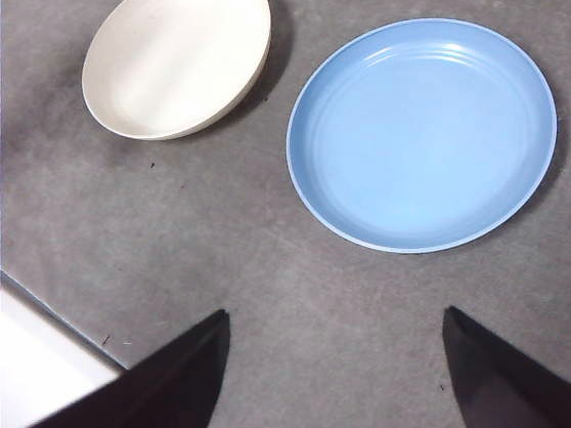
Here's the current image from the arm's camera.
A hand reaching in from which edge of the photo is less likely to knock the white plate seen at (176, 55), left or right? right
If the photo were mistakenly rotated 180 degrees and then flipped top-to-bottom, which side of centre would the blue plate seen at (422, 132) be on, left or right? left
To move the blue plate seen at (422, 132) farther from the middle of the picture, which way would it have to go, left or right? right
